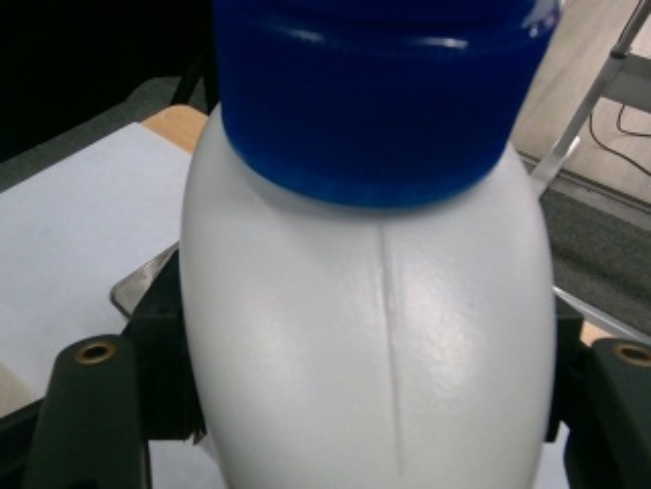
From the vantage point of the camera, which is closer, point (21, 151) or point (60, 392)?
point (60, 392)

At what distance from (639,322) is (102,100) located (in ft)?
5.897

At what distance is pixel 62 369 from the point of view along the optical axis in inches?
2.49

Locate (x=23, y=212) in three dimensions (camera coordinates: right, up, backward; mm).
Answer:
(-320, 34, -444)

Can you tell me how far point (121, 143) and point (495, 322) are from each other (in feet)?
1.823

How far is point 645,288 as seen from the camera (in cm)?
127.8

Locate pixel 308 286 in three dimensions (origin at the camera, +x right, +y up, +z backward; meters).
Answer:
(-0.003, -0.006, -0.066)

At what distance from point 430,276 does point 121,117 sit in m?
1.769

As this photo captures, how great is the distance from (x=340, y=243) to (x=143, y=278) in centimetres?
28.8

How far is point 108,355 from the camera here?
67mm

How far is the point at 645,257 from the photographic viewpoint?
1.346 meters

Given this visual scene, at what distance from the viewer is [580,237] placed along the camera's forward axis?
54.40 inches

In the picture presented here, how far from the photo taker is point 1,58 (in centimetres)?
121.1

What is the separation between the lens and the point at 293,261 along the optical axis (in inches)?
2.65

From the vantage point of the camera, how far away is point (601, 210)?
1.462 metres

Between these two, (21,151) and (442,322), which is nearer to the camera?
(442,322)

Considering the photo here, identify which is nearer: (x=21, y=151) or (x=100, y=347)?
(x=100, y=347)
